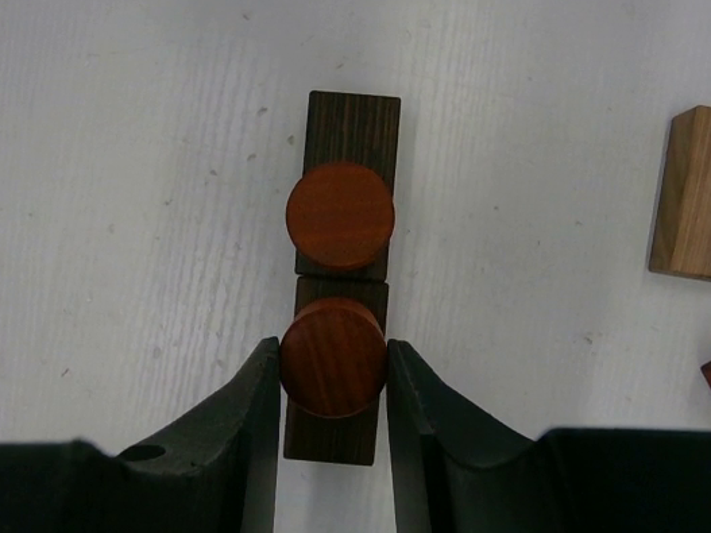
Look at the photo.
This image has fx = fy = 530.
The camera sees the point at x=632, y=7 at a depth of 19.5 centimeters.
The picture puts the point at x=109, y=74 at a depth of 19.4 centimeters.
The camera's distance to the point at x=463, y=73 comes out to 19.4 centimeters.
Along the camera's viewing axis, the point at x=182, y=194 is 19.3 centimeters out.
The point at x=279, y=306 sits 19.2 centimeters from the camera.
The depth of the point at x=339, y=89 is 19.4 centimeters.
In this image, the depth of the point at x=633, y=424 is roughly 19.4 centimeters.
